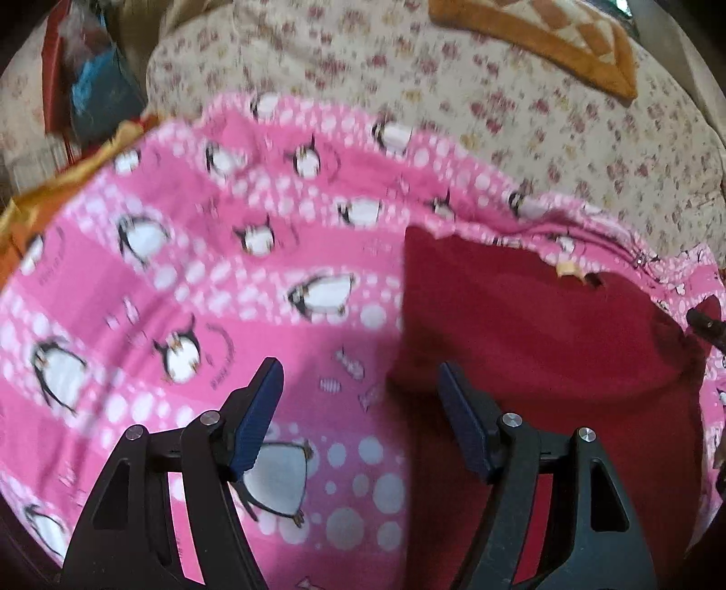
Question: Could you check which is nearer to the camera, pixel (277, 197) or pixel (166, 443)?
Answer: pixel (166, 443)

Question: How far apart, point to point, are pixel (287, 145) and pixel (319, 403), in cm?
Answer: about 31.4 centimetres

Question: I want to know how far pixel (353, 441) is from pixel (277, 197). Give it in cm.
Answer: about 26.6 centimetres

